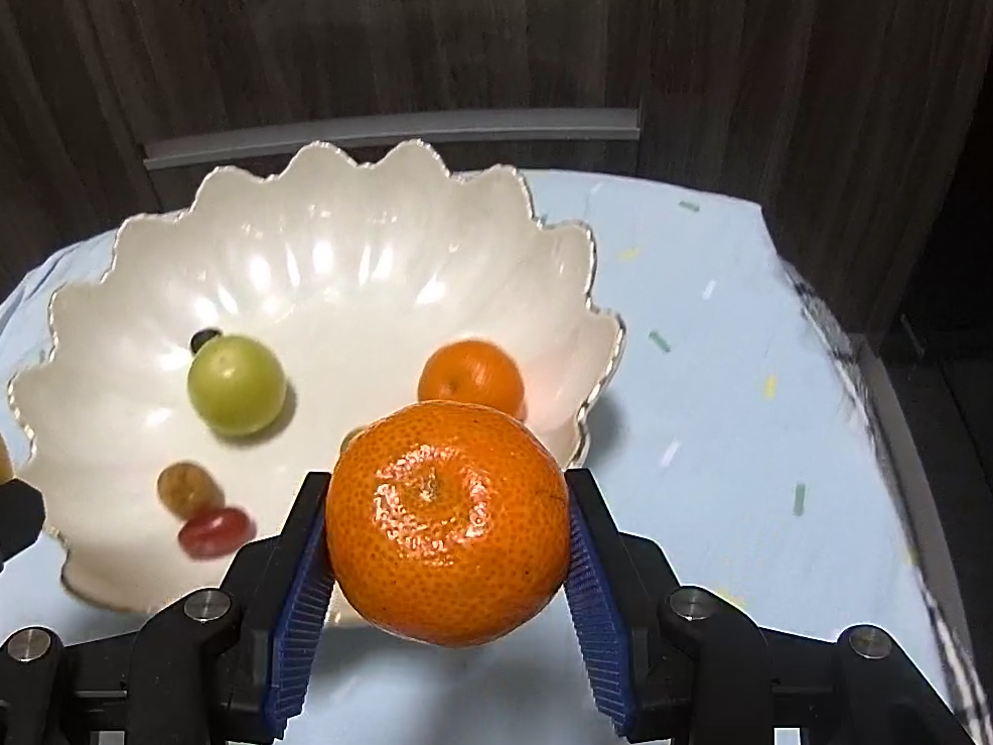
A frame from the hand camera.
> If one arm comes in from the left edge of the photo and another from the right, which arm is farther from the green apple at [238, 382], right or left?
right
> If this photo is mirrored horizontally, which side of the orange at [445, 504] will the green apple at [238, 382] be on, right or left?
right
